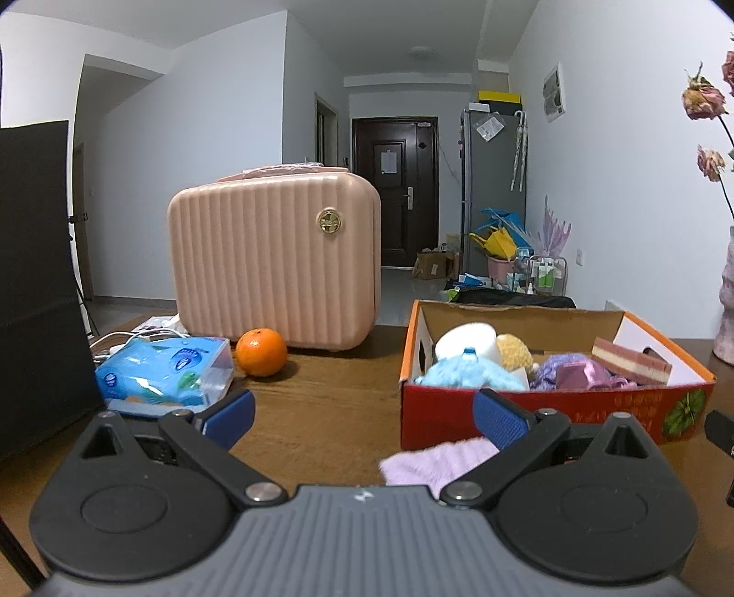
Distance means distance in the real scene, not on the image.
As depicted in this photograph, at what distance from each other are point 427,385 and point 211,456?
0.196 meters

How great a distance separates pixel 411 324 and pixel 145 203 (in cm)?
344.4

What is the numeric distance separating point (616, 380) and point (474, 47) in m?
3.877

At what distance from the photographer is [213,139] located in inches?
98.25

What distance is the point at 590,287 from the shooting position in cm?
145.0

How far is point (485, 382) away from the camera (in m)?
0.241

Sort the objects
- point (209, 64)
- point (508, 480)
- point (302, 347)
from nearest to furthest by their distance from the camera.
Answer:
point (508, 480), point (302, 347), point (209, 64)

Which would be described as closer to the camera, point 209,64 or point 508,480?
point 508,480

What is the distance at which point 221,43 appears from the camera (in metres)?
2.212

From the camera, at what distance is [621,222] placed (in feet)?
3.696

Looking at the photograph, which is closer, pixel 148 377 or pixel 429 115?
pixel 148 377

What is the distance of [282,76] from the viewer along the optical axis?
2.254m

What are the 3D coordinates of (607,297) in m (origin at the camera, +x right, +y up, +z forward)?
(1.085, 0.042, 1.265)

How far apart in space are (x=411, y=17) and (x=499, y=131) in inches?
53.04

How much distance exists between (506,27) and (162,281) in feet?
13.128

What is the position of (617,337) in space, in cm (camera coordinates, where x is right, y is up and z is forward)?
(37.6, -4.6, 41.2)

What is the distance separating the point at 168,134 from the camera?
8.334ft

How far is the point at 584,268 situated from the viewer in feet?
4.973

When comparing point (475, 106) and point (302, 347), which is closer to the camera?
point (302, 347)

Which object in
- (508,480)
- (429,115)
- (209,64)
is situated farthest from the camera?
(429,115)

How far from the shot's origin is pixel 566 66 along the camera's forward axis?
1.379 metres

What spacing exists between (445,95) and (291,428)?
4.792m

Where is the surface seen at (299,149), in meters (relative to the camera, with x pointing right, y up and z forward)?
(-0.587, 1.404, 2.801)
